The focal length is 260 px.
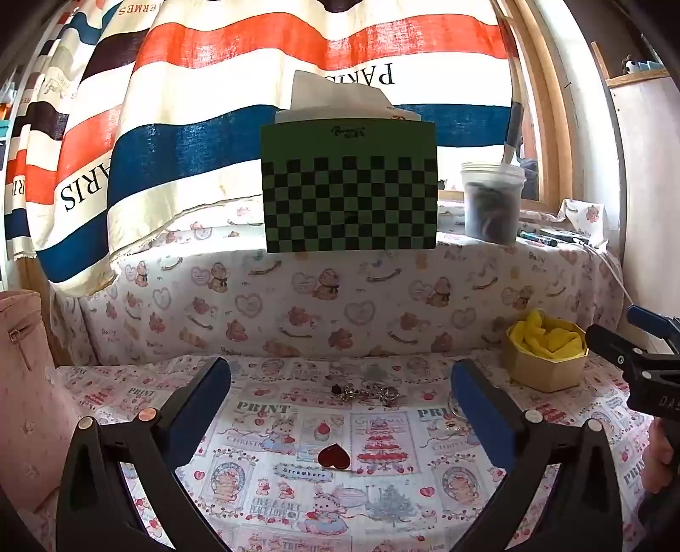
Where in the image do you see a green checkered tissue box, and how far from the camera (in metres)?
[349, 187], 0.233 metres

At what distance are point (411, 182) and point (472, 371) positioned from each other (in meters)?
0.19

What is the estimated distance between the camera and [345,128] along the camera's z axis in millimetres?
213

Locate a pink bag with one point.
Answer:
[26,382]

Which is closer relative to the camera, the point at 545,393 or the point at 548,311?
the point at 545,393

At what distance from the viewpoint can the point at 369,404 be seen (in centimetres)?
23.5

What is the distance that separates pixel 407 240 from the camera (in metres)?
0.25

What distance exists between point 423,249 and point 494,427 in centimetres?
21.1

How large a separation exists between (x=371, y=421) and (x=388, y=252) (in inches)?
6.82

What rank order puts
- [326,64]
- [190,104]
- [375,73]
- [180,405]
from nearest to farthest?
1. [180,405]
2. [190,104]
3. [375,73]
4. [326,64]

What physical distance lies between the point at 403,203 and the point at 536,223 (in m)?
0.32

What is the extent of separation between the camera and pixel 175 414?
0.06m

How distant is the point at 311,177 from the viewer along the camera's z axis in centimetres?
23.0

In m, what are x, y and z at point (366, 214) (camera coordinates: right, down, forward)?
(0.027, -0.066, 0.242)

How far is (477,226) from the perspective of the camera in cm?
29.9

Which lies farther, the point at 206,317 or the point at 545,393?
the point at 206,317

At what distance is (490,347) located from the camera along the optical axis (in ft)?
1.02

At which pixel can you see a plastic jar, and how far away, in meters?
[493, 199], 0.272 meters

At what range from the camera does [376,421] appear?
21.3 cm

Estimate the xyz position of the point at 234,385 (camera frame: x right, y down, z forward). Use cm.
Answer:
(-11.5, 11.3, 25.7)
